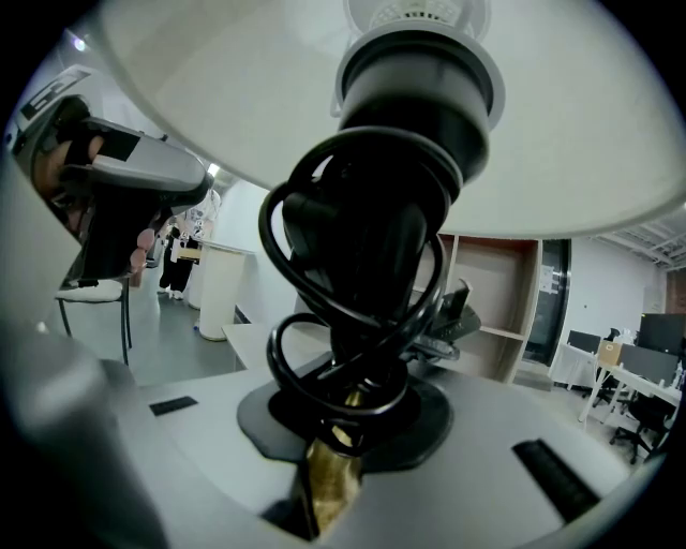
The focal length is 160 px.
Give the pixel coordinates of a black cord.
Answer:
(348, 317)

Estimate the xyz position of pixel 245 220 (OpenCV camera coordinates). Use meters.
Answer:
(-1.272, -0.680, 1.825)

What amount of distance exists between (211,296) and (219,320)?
0.624 ft

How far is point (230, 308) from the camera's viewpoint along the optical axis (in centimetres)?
110.3

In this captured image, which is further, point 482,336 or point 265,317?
point 265,317

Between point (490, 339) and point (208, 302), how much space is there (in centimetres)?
158.1

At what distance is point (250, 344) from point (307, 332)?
0.286 metres

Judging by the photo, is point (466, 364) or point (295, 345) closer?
point (466, 364)

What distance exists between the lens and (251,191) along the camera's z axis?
1.980m

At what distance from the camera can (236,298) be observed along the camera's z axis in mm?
1160

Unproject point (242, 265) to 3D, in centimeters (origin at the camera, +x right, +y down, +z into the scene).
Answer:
(-82.8, -6.6, 117.6)

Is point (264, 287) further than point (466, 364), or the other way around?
point (264, 287)

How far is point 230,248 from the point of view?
1006 mm

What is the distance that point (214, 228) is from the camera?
306.5 cm

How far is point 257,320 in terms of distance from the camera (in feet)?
4.131

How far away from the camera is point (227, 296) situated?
1059 mm

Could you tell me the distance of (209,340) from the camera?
0.971 meters

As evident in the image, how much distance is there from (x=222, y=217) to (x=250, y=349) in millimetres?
3620
